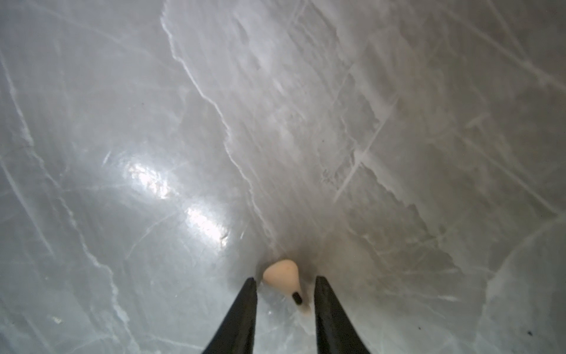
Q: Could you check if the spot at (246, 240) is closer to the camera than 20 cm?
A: Yes.
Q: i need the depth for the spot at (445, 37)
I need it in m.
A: 0.082 m.
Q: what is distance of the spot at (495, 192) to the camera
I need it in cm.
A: 9.5 cm.
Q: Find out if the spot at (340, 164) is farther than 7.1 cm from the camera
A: Yes.
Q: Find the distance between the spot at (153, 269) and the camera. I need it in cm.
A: 9.9 cm.
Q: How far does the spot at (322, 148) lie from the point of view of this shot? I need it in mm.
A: 89 mm.
